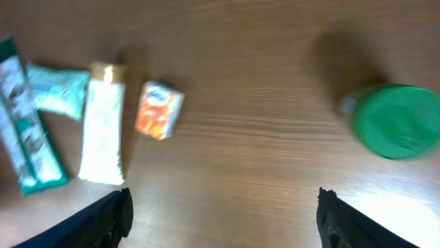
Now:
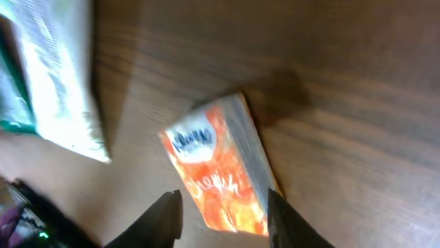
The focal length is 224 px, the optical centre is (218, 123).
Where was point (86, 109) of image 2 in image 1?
[118, 150]
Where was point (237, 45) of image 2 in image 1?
[185, 111]
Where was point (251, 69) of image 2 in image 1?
[192, 118]
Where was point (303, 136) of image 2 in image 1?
[213, 136]
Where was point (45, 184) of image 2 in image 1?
hidden
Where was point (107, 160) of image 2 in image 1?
[122, 183]
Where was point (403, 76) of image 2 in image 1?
[231, 112]
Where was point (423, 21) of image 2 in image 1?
[229, 99]
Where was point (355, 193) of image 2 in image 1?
[233, 151]
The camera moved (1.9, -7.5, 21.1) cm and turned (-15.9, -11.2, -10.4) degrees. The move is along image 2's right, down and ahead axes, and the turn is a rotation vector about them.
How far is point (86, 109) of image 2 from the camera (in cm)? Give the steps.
In image 1: (118, 150)
Lens distortion: small
With the camera's turn undone = (118, 150) rotated by (15.9, 11.2, 10.4) degrees = (168, 74)
Disparity in x = 168 - 86 = 82 px
Pixels from centre = 168 - 218 = -50 px
Depth = (focal length * move right - pixels from centre * move ahead) / disparity = (224 * 1.9 - (-50) * 21.1) / 82 = (425.6 - (-1055)) / 82 = 1480.6 / 82 = 18.1 cm
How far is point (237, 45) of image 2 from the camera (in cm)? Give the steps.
In image 1: (185, 111)
Lens distortion: small
With the camera's turn undone = (185, 111) rotated by (15.9, 11.2, 10.4) degrees = (237, 44)
Disparity in y = 44 - 45 = -1 px, too small to triangulate
Depth by eye: about 11.3 cm
